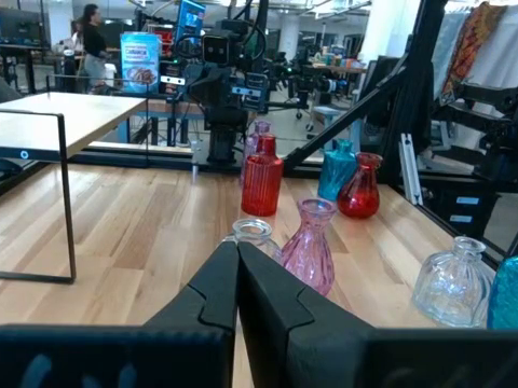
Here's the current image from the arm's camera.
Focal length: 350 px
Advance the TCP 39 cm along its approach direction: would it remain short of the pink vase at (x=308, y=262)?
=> no
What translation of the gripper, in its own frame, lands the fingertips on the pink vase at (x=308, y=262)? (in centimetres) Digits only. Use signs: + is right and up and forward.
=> (8.7, -12.3, 20.5)
